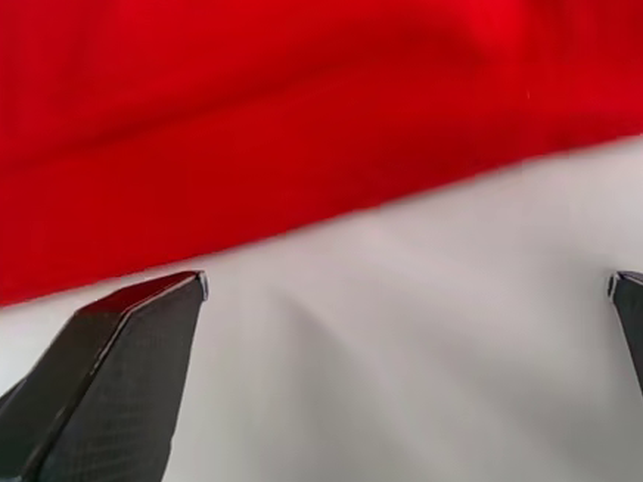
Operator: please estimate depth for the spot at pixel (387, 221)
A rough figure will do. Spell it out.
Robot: Five inches.
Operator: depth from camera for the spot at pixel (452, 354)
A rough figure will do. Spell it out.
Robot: Five inches.
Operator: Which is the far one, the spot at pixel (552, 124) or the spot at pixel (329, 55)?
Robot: The spot at pixel (329, 55).
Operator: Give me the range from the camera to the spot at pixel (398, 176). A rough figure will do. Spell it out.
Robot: Five inches.
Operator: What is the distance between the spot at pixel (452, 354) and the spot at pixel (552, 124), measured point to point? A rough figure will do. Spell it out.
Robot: Two inches.
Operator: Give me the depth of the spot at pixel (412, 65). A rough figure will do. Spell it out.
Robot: Five inches.
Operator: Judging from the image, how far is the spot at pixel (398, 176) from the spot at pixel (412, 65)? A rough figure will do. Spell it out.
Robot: One inch.
